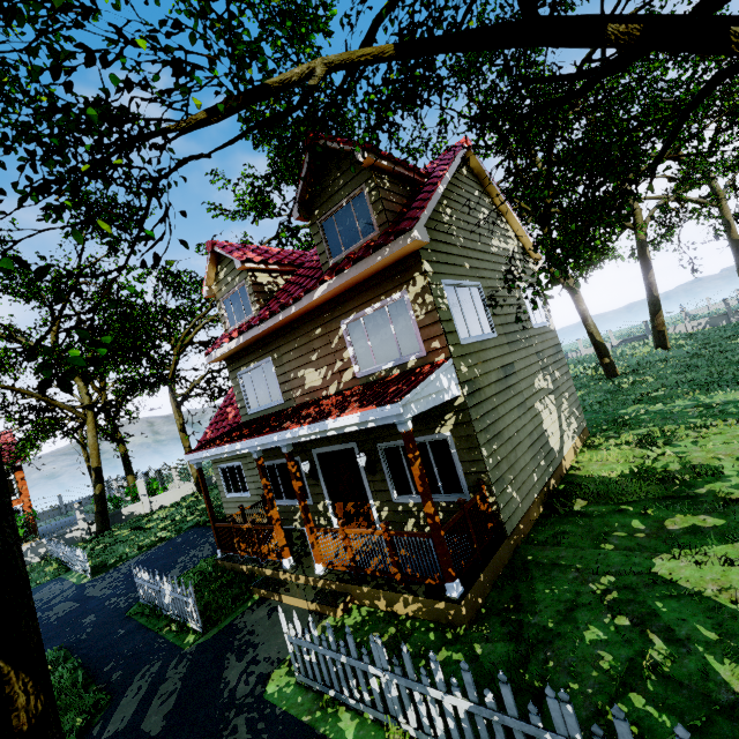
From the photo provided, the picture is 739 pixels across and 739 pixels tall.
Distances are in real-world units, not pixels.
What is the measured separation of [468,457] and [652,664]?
12.1 feet

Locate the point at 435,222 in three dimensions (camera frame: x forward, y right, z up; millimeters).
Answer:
(8070, 1450, 3216)

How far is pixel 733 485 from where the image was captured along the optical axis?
7082 mm

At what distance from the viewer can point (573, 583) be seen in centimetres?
566

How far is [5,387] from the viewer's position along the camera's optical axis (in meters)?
19.4

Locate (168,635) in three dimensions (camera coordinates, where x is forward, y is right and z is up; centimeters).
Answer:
(802, -438, -578)

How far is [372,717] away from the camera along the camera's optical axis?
4.50m

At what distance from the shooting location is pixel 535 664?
450 centimetres

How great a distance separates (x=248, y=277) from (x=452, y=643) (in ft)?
32.2

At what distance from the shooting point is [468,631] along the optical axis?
17.6 feet

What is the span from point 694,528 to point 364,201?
8.50m

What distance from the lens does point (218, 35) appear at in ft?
19.4

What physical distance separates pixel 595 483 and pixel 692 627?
436 centimetres

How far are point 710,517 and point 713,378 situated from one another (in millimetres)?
12935

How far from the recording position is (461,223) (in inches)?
359

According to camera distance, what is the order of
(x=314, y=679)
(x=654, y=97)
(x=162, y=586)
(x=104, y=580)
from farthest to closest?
(x=654, y=97), (x=104, y=580), (x=162, y=586), (x=314, y=679)

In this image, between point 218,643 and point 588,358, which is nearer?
point 218,643

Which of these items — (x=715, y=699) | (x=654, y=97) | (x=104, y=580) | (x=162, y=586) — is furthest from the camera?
(x=654, y=97)

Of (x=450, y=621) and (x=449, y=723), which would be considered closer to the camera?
(x=449, y=723)

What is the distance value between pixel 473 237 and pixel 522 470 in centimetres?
584

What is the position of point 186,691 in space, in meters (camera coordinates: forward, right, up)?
(6.04, -2.99, -5.26)

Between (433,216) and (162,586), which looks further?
(162,586)

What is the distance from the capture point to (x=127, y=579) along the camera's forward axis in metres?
12.5
